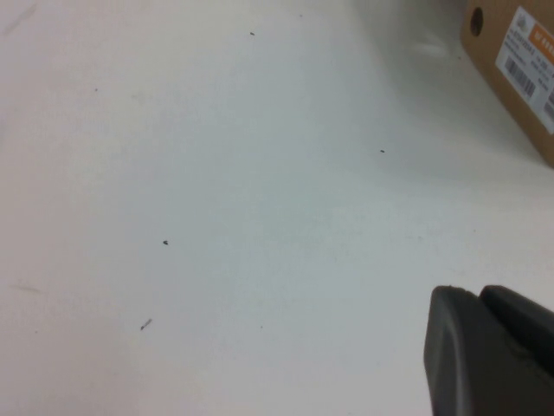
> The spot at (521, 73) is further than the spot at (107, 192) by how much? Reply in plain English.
by 4.4 inches
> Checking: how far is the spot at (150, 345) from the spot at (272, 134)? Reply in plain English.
It's about 7.0 inches.
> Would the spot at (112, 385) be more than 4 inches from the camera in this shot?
yes
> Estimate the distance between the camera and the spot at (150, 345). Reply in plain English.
Maybe 9.1 inches.
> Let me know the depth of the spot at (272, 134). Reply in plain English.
It's about 14.1 inches away.
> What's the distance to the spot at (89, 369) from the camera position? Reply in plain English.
The depth is 8.6 inches.
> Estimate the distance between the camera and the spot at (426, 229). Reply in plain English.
Close to 12.2 inches.
